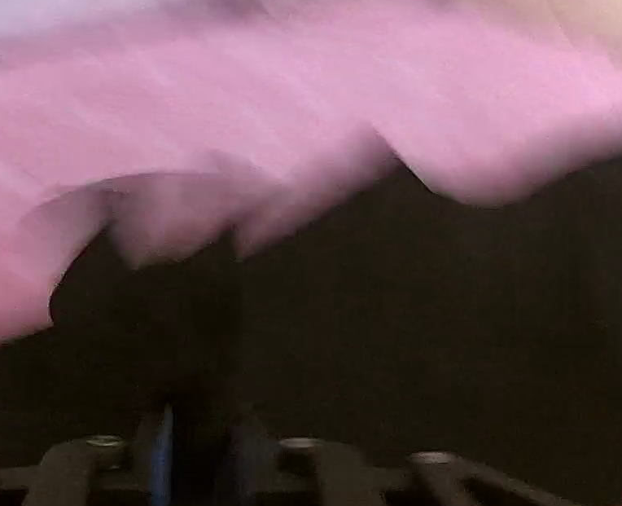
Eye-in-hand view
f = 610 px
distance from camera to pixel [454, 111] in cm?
52.3
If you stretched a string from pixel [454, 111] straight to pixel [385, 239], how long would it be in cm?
25.7
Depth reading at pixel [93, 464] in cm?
9.2
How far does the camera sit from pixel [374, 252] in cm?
30.5
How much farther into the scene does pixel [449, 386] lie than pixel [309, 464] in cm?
14.0
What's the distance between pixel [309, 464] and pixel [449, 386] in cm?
15.2
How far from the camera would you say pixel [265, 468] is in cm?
10.3
